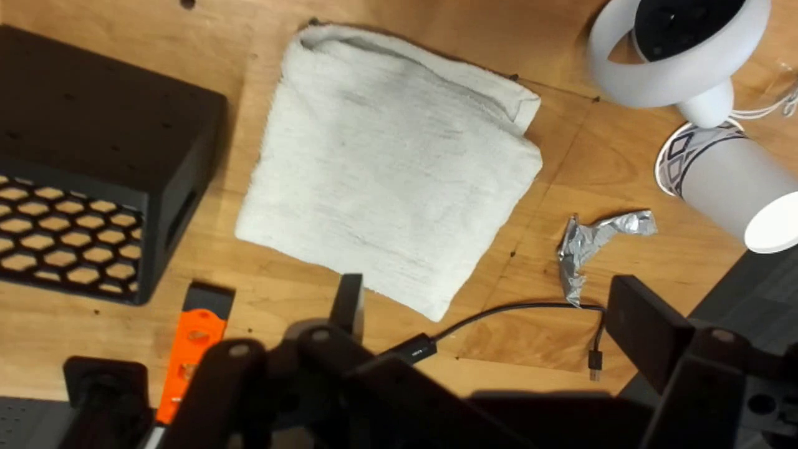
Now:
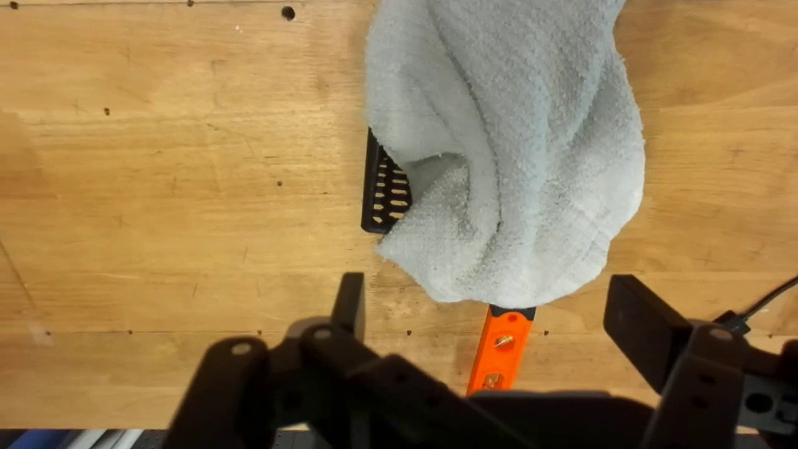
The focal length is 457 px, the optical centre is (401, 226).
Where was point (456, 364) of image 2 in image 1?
[157, 348]
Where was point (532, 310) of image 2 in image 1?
[227, 310]
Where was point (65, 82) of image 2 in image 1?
out of view
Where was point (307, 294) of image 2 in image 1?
out of view
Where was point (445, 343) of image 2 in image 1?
[141, 327]
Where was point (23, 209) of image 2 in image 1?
out of view
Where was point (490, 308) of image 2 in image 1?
[183, 301]
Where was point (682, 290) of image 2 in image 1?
[381, 310]
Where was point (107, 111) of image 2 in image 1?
out of view
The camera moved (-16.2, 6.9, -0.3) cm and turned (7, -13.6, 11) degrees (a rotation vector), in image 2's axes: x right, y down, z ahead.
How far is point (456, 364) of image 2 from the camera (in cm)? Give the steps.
Match in image 1: (157, 348)
Lens distortion: small
Without the rotation = (157, 348) rotated by (-7, 13.6, -11) degrees = (306, 430)
Parallax in x = 306 - 456 = -150 px
Pixels from centre = 306 - 401 = -95 px
Depth = (focal length · move right - pixels from centre · move ahead) / parallax = (457 · (-16.2) - (-95) · (-0.3)) / (-150) = (-7403.4 - 28.5) / (-150) = -7431.9 / (-150) = 49.5 cm
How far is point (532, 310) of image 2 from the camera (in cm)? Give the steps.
Match in image 1: (227, 310)
Lens distortion: small
Without the rotation = (227, 310) rotated by (-7, 13.6, -11) degrees = (362, 384)
Parallax in x = 362 - 532 = -170 px
Pixels from centre = 362 - 401 = -39 px
Depth = (focal length · move right - pixels from centre · move ahead) / parallax = (457 · (-16.2) - (-39) · (-0.3)) / (-170) = (-7403.4 - 11.7) / (-170) = -7415.1 / (-170) = 43.6 cm
